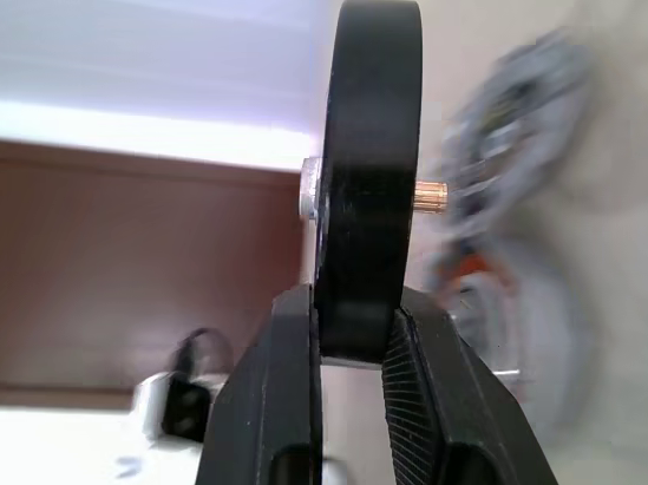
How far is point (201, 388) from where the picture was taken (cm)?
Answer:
31.1 cm, roughly.
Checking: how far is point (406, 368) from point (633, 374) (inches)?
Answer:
Around 4.2 in, point to point.
